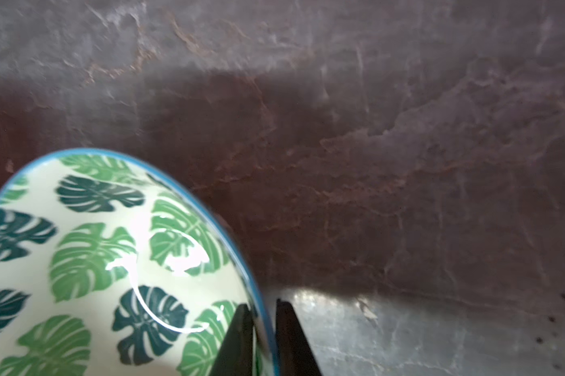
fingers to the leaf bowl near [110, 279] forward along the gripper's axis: 3.5 cm
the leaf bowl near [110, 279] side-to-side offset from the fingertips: left: 7.7 cm
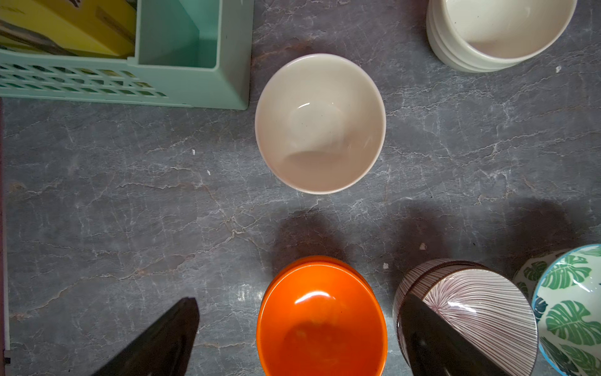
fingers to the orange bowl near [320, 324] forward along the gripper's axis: 7.6 cm
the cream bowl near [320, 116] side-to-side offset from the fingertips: right: 2.5 cm
